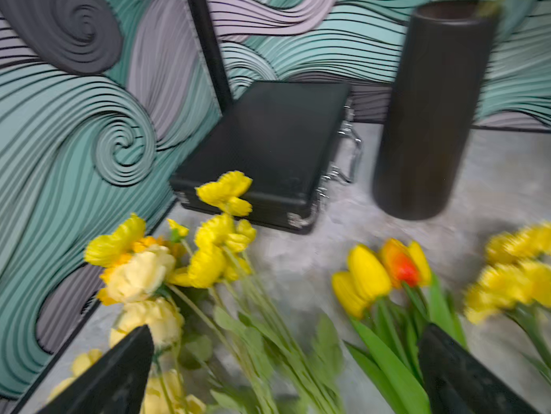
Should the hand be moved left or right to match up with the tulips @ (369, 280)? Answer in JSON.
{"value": "right"}

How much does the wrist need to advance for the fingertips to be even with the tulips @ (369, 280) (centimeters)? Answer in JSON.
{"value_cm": 11.3}

